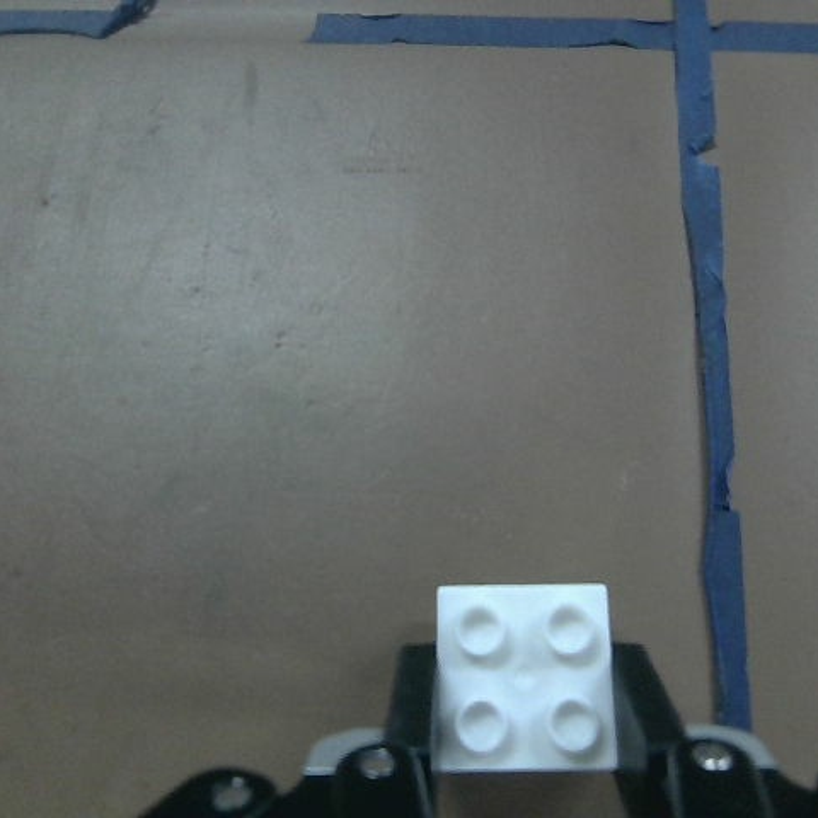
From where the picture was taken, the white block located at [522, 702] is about 5.5in away.
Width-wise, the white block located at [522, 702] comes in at 1.2in.
